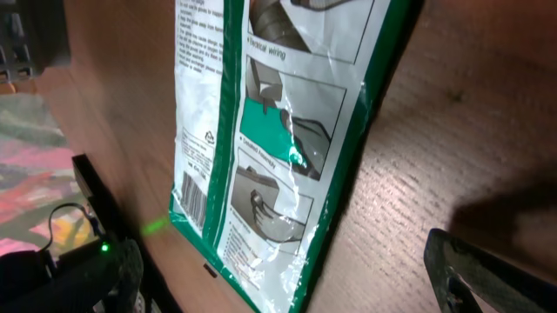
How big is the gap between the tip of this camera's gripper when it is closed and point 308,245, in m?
0.042

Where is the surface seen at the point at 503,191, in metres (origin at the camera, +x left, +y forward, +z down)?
(-0.068, 0.084, 0.011)

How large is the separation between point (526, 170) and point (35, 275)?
49.0 centimetres

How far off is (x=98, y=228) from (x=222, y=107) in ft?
1.272

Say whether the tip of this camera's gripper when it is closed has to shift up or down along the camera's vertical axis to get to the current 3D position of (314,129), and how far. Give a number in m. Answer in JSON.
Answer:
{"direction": "up", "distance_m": 0.045}

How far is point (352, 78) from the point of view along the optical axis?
10.0cm

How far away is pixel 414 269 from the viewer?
111 millimetres

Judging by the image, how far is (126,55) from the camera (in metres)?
0.251

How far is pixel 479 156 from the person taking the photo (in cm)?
8.6

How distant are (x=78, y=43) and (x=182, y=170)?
0.270m

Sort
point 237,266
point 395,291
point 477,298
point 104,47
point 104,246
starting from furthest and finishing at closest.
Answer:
point 104,246 → point 104,47 → point 237,266 → point 395,291 → point 477,298

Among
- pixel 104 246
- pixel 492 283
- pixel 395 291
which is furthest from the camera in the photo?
pixel 104 246

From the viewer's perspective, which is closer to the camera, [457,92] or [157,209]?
[457,92]

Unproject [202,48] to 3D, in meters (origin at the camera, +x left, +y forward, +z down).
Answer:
(0.039, 0.149, -0.057)

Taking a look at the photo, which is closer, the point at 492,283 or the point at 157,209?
the point at 492,283

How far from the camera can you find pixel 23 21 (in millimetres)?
323

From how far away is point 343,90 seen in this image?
0.103 metres

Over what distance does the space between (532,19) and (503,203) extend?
0.166ft

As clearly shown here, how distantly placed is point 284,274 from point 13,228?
105.9 cm

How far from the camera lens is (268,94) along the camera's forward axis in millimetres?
119

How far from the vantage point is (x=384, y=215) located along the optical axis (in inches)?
4.51

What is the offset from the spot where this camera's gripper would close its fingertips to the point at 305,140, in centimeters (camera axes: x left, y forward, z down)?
(-1.2, 2.1, -4.1)

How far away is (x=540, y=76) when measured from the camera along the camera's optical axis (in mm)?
72

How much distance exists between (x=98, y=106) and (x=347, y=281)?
1.184 ft

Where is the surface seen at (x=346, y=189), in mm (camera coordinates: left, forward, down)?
(-31, 124, 15)

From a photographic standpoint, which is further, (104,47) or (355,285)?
(104,47)

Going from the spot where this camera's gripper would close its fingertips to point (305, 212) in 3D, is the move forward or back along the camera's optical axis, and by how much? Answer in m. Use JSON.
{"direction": "forward", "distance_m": 0.032}
